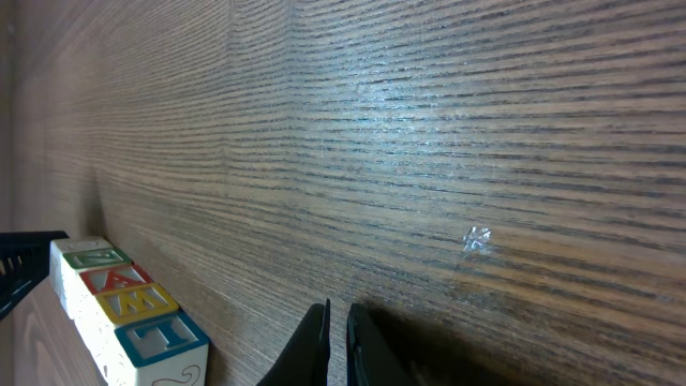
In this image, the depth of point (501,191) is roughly 7.3 centimetres.
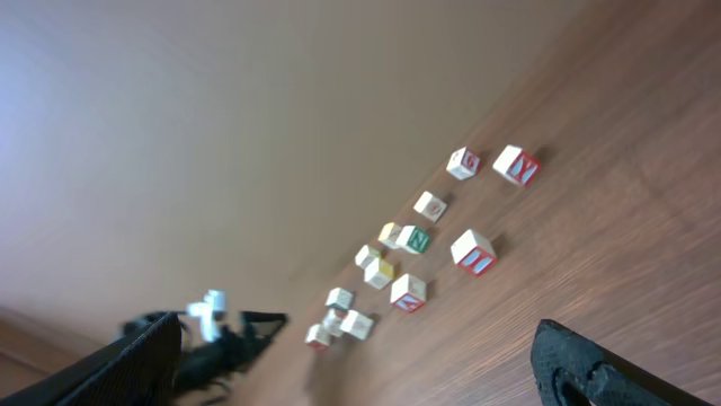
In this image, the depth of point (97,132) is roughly 62.6 centimetres.
